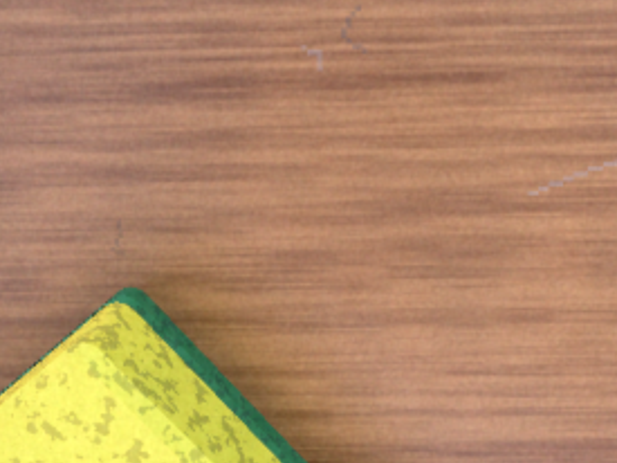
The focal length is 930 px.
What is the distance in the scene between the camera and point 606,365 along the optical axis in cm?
14.1

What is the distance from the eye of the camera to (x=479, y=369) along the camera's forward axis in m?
0.144

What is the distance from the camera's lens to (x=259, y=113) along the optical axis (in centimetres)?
13.7

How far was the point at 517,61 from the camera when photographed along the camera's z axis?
0.429 ft

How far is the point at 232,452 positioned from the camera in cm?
13.3

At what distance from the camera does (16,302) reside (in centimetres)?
14.9
